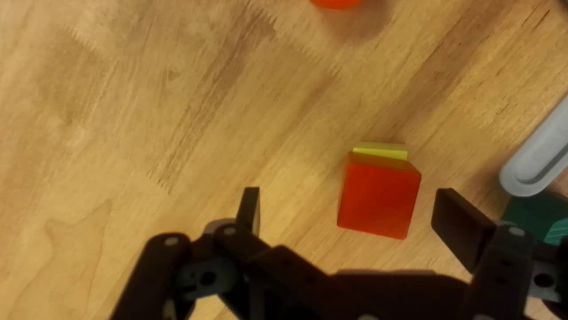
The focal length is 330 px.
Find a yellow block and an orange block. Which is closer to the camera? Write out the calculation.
Yellow block: pixel (389, 150), depth ≈ 17.2 cm
Orange block: pixel (381, 183), depth ≈ 15.1 cm
Depths: 15.1 < 17.2
Closer to the camera: orange block
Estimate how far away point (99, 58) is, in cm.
21.6
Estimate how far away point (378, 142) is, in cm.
19.8
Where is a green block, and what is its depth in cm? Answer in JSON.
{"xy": [537, 212], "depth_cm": 16.9}
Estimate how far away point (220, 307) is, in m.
0.24
